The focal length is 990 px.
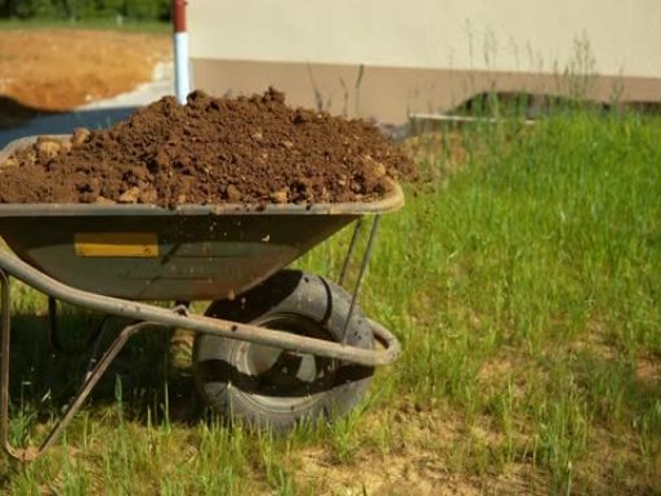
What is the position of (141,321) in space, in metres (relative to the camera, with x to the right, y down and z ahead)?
(-0.51, 0.20, 2.66)

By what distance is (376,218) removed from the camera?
104 inches

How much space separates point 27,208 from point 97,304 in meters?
0.32

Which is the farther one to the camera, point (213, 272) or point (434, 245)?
point (434, 245)

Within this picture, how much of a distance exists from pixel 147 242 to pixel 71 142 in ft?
2.03

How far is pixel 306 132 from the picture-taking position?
2.83 meters

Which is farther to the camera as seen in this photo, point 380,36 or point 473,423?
point 380,36

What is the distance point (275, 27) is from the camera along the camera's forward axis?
7.15 metres

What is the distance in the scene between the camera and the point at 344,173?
2.67 metres

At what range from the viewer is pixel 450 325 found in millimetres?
3652

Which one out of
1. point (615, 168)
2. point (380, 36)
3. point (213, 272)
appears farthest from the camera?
point (380, 36)

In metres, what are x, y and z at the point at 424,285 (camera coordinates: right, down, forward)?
(0.38, 0.15, 3.98)

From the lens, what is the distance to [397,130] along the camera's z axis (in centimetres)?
687

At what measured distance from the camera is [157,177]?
8.54ft

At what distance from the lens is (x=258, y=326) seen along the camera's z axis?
9.31ft

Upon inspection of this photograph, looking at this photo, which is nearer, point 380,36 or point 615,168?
point 615,168

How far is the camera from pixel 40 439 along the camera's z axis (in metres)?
2.98

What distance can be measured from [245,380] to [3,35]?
16356mm

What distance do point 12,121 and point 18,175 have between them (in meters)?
9.59

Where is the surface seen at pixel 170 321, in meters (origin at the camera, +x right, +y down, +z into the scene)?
(-0.42, 0.19, 2.63)

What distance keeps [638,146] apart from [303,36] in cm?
269

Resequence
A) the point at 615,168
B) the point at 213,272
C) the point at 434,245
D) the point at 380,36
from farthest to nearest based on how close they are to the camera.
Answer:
the point at 380,36, the point at 615,168, the point at 434,245, the point at 213,272

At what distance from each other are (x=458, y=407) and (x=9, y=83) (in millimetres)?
11950
